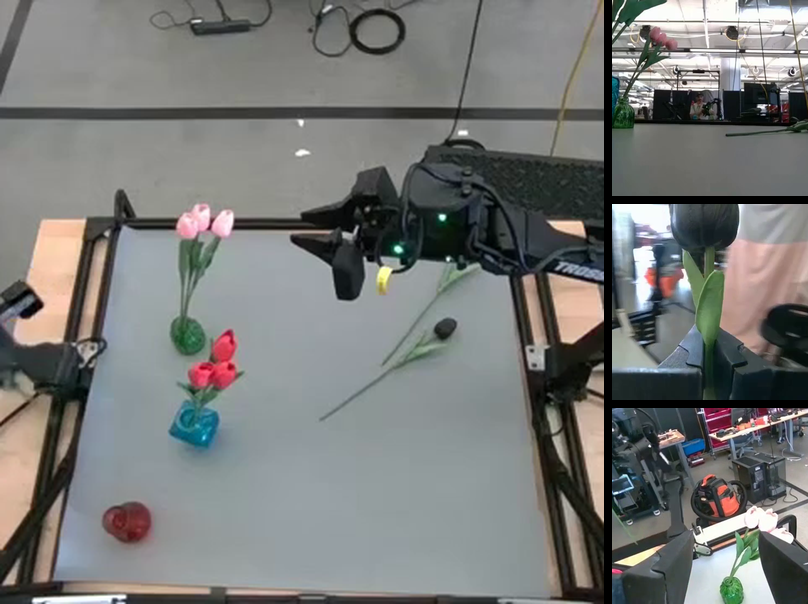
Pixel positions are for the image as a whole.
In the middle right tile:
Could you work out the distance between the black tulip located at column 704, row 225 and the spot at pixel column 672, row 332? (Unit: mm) Close to 2469 millimetres.
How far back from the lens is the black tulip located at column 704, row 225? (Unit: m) I'd estimate 0.092 metres.
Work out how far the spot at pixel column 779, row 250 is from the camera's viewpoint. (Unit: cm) Roughly 183.8 centimetres.
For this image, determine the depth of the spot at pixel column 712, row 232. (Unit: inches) Close to 3.7 inches.
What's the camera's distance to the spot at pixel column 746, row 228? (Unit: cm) Maybe 207.3 centimetres.
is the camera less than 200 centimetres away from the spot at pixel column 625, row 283 No.
